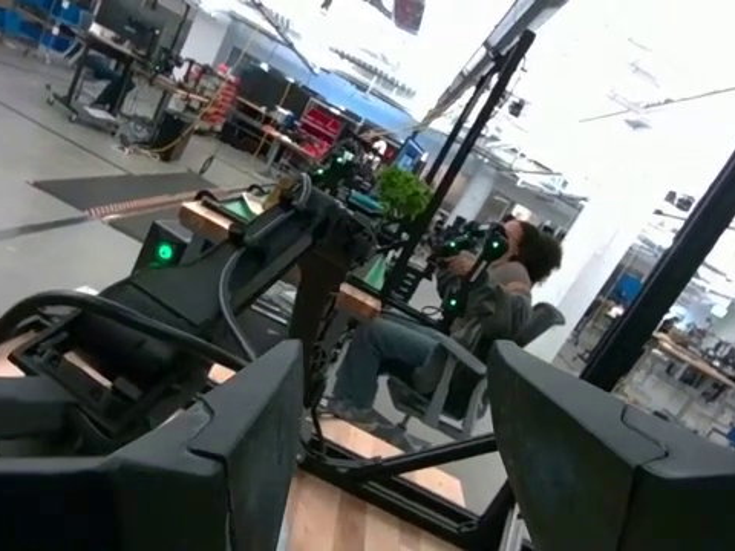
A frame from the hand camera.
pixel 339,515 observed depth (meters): 0.65
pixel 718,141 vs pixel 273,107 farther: pixel 273,107
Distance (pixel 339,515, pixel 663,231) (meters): 4.68
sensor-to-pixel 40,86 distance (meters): 5.32
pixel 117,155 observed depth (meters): 4.66
